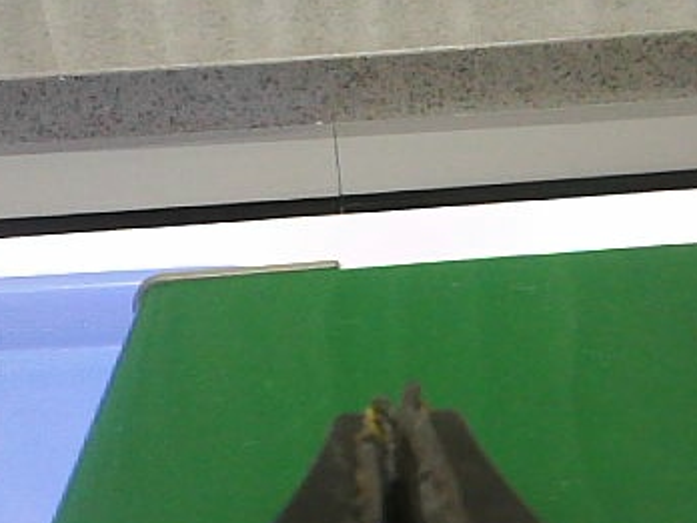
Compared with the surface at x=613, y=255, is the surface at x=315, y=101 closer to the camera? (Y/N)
N
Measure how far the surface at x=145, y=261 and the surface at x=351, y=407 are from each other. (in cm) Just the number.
25.6
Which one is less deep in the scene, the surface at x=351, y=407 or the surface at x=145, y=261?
surface at x=351, y=407
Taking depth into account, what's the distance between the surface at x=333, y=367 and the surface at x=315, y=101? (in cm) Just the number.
24.6
